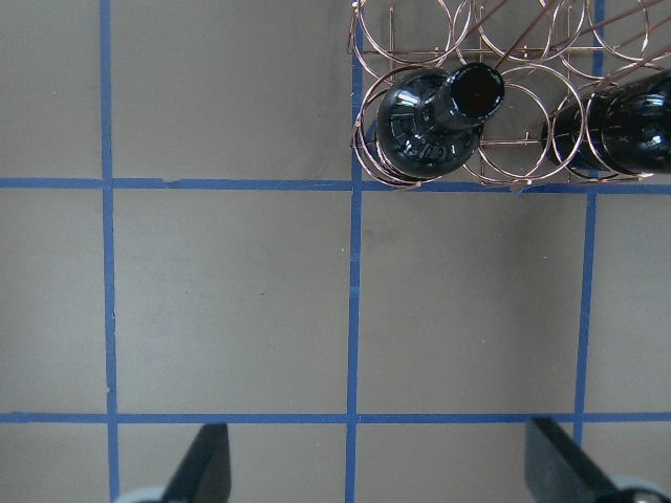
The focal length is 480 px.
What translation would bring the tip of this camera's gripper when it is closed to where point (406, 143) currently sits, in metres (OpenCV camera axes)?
(0.030, -0.128, 0.150)

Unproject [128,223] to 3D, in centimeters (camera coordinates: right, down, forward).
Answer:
(-21.0, -2.5, 47.7)

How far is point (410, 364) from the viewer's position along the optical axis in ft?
1.63

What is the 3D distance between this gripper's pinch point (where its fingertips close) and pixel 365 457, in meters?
0.38

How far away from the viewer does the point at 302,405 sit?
49.7 centimetres

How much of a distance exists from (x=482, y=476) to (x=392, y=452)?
0.327 feet

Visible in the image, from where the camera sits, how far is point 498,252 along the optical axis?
489mm

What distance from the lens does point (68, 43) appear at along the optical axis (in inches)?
18.17

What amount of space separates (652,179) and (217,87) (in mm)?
443

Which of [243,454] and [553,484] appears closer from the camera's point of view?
[553,484]

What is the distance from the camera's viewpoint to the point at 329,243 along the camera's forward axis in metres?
0.48

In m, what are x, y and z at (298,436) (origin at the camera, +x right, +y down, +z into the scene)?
(-0.045, 0.194, 0.500)

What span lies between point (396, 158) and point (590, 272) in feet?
0.95

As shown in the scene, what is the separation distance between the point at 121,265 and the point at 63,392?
144 millimetres

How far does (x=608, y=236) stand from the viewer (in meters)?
0.49

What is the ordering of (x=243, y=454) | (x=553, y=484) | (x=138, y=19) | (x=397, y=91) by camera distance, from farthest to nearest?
(x=243, y=454) > (x=138, y=19) > (x=397, y=91) > (x=553, y=484)

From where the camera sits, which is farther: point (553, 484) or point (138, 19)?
point (138, 19)

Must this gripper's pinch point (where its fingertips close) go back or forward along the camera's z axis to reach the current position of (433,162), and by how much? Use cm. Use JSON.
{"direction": "forward", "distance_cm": 15.6}

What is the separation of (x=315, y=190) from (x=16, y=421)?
0.39m

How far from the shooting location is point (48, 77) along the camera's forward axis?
1.521 feet

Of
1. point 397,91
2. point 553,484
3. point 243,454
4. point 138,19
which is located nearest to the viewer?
point 553,484

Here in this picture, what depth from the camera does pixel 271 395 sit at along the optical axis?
496 millimetres

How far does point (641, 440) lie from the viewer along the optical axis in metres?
0.51

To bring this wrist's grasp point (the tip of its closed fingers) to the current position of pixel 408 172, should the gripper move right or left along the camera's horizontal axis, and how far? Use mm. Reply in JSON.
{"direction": "right", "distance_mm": 34}

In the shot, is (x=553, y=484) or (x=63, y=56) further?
(x=63, y=56)

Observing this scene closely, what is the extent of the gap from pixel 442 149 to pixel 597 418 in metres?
0.38

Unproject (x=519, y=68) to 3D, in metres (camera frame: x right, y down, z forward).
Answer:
(0.168, -0.170, 0.457)
